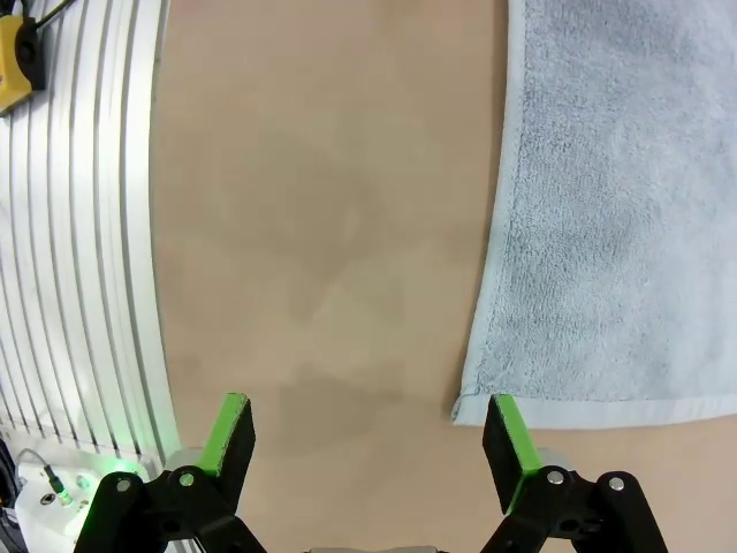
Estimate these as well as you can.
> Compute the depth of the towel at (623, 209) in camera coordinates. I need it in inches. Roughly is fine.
Its depth is about 6 inches.
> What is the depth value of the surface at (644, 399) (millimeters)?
The depth is 187 millimeters.
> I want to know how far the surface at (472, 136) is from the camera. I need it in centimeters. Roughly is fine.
Roughly 16 centimeters from the viewpoint.
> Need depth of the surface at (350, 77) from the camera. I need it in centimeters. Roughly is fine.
Approximately 15 centimeters.
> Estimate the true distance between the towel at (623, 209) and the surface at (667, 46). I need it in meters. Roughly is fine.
About 0.09 meters apart.
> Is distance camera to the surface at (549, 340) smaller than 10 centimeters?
No.
